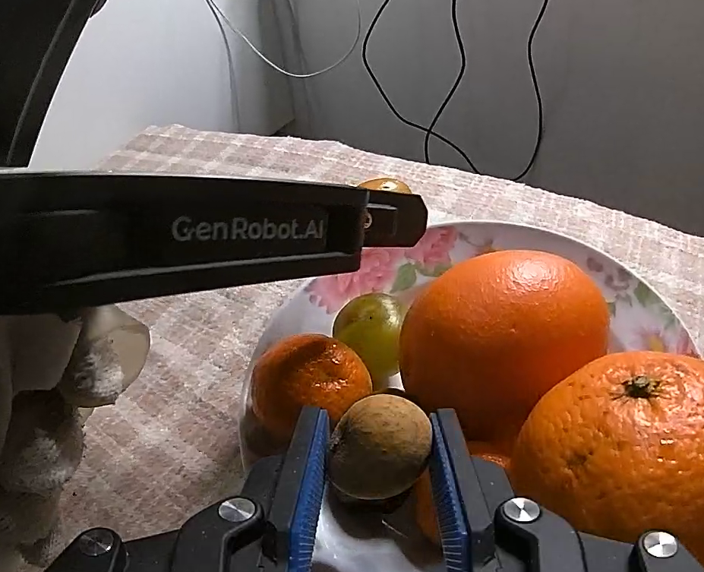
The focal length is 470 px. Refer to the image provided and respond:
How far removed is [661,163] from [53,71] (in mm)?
585

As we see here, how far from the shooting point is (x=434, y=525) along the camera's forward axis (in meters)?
0.13

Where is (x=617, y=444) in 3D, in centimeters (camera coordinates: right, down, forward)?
(5.6, 3.3, 8.3)

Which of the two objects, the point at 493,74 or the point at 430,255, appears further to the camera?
the point at 493,74

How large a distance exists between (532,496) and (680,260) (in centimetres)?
21.2

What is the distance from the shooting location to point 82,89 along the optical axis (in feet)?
1.30

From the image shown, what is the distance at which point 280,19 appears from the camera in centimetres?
59.6

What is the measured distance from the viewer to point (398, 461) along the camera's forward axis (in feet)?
0.34

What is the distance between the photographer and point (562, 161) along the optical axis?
0.54 metres

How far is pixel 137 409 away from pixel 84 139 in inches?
14.00

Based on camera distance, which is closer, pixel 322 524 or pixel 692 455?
pixel 692 455

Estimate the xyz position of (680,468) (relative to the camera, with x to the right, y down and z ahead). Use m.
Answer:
(0.066, 0.037, 0.072)

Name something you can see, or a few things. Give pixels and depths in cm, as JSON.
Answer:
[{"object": "small brown round fruit", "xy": [382, 447], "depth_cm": 10.3}, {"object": "floral plate", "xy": [522, 238], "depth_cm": 20.8}, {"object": "small mandarin", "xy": [310, 374], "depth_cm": 14.1}, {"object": "green fruit", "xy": [370, 333], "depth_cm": 17.1}]

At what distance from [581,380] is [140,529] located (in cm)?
17.0

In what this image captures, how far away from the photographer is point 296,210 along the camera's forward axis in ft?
0.26

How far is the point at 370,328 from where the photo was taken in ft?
0.57

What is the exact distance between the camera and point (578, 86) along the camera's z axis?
456 mm

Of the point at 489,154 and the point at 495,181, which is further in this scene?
the point at 489,154
